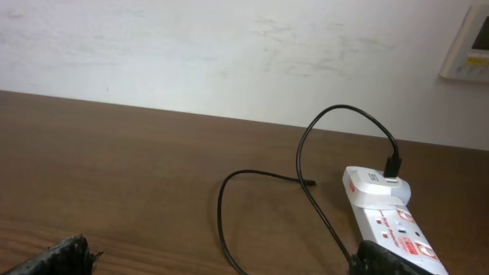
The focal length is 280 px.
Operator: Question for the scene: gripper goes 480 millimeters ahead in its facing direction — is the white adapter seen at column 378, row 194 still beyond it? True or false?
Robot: False
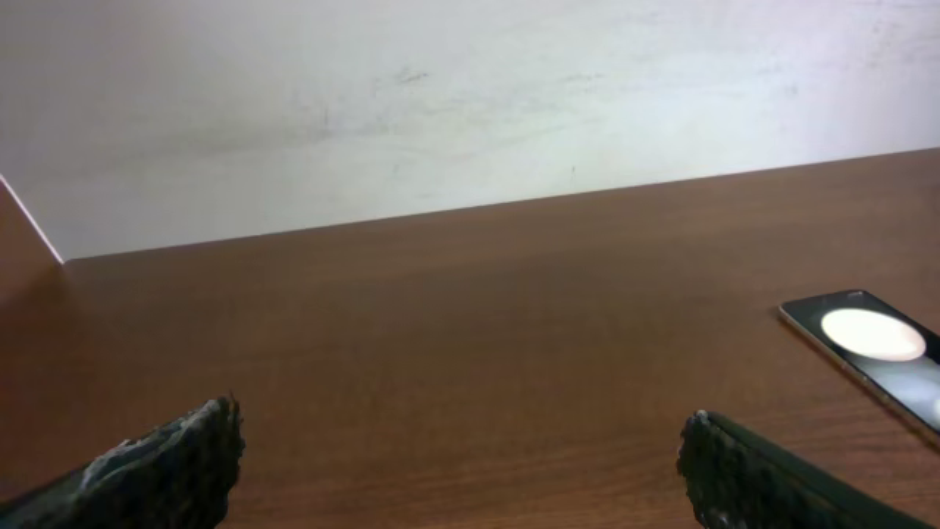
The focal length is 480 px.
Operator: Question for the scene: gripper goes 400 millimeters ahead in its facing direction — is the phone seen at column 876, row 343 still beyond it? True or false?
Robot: False
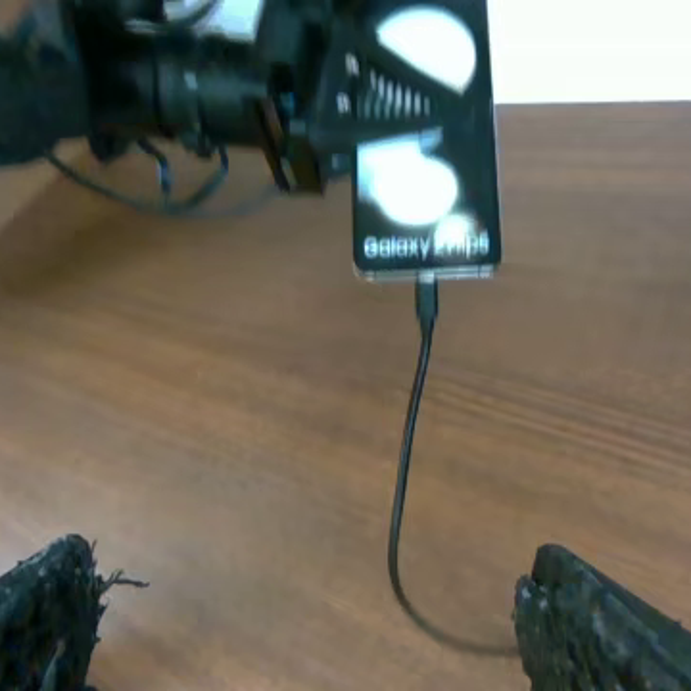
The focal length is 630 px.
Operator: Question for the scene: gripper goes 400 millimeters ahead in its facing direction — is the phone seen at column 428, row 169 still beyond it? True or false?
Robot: False
